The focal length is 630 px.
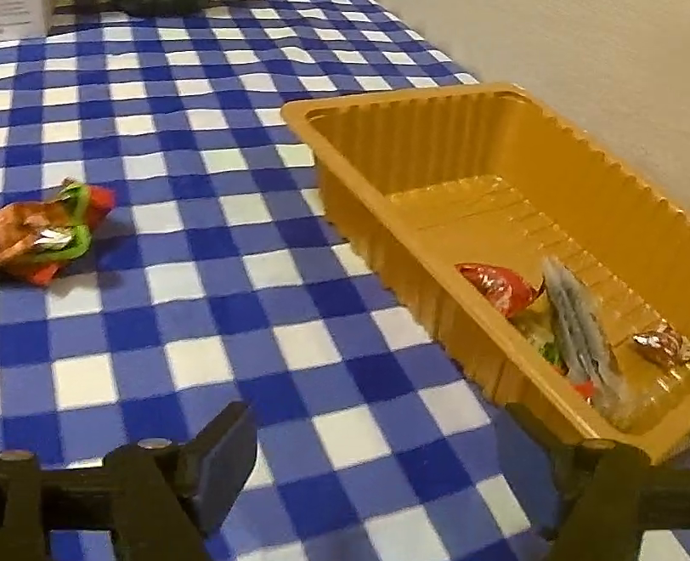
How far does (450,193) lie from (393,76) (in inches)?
7.41

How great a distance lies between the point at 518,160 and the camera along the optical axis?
0.454 m

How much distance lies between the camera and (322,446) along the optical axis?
0.268 m

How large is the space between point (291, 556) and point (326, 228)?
8.21 inches

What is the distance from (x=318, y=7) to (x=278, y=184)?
1.213 feet

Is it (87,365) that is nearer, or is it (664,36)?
(87,365)

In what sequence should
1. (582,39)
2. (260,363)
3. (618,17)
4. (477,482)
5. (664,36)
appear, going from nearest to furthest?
(477,482), (260,363), (664,36), (618,17), (582,39)

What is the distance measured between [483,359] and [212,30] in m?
0.449

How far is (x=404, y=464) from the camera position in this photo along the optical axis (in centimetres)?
26.9

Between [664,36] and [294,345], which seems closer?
[294,345]

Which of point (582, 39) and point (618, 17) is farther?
point (582, 39)

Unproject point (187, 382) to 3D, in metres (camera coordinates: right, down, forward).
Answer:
(-0.072, 0.046, 0.280)

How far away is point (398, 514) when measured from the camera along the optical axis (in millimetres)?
250

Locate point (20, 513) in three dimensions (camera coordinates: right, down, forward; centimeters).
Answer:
(-4.5, 3.2, 7.5)

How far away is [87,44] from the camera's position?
20.05 inches

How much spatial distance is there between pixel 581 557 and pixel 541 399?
0.192 meters

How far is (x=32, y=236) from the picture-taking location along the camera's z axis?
11.07 inches

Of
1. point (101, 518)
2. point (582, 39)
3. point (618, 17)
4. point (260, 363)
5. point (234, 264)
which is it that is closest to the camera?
point (101, 518)

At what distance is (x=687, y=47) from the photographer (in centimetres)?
39.7

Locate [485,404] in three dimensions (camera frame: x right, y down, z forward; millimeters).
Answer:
(69, 61, 303)

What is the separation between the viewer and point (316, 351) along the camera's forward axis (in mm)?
309

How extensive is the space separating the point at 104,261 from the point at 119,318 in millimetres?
43

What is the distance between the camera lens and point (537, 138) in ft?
1.447
